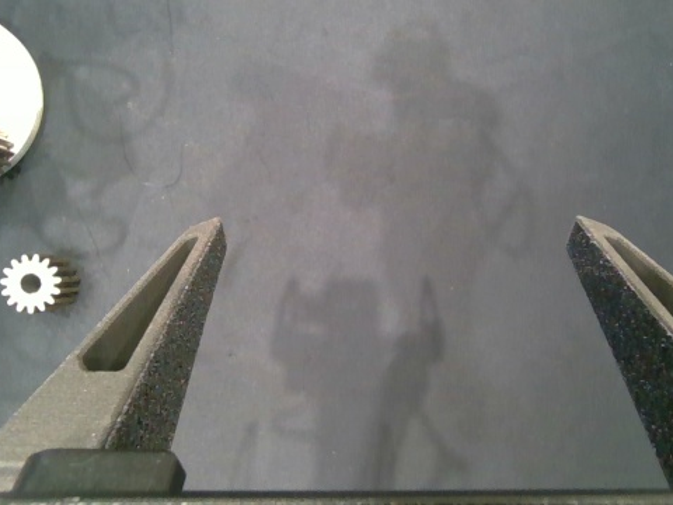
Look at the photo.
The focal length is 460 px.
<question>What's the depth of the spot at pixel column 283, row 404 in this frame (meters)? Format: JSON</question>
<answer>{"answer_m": 0.350}</answer>
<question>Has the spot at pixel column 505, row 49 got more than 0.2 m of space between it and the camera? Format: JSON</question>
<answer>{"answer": true}</answer>
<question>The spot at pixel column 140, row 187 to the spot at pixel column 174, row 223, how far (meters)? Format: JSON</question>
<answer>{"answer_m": 0.038}</answer>
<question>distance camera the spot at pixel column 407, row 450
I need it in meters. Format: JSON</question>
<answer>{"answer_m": 0.348}</answer>
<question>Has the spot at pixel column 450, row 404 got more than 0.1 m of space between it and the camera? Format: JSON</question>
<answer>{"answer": true}</answer>
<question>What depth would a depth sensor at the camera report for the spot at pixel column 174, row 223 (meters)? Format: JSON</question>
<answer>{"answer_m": 0.356}</answer>
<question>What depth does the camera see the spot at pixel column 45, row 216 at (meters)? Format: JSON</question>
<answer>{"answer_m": 0.357}</answer>
